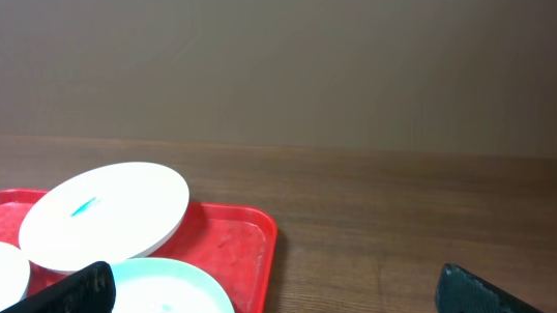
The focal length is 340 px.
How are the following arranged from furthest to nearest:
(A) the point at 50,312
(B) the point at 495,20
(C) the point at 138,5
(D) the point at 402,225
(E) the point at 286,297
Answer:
(C) the point at 138,5
(B) the point at 495,20
(D) the point at 402,225
(E) the point at 286,297
(A) the point at 50,312

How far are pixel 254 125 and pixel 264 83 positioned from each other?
0.270ft

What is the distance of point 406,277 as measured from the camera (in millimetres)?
343

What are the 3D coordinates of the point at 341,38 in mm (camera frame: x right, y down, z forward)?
(100, -187, 535)

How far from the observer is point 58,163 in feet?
1.870

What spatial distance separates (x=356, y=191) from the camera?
49.3cm

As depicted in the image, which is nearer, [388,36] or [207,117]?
[388,36]

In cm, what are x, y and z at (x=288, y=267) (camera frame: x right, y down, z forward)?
(1.0, 11.7, 35.4)

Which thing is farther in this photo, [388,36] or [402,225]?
[388,36]

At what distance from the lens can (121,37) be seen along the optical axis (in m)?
0.574

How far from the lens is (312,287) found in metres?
0.329

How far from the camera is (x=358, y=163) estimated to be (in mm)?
573

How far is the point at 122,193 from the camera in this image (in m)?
0.446

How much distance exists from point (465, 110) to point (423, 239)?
0.283 meters

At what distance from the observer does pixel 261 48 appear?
555 mm

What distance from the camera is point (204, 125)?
2.068 feet

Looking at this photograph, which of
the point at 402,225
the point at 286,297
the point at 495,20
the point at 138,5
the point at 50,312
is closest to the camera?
the point at 50,312

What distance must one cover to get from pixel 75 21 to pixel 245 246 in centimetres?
49.7

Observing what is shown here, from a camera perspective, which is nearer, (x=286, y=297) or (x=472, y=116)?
(x=286, y=297)

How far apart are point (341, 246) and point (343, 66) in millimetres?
304

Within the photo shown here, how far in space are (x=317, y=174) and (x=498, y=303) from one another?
0.465 metres

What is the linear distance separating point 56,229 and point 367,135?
1.595 ft

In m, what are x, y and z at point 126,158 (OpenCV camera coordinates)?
(-0.267, 0.003, 0.587)
